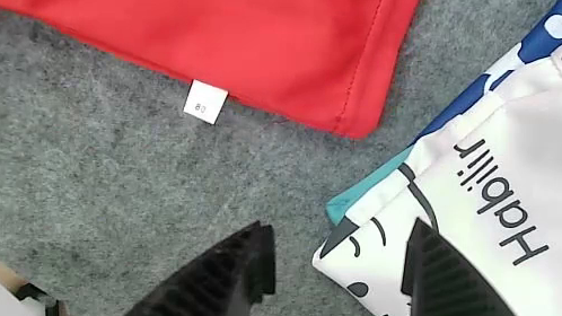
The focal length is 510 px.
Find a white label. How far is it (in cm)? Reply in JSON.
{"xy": [205, 101], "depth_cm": 22.7}
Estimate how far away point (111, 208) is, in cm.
25.3
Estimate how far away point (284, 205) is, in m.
0.267
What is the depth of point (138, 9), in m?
0.210
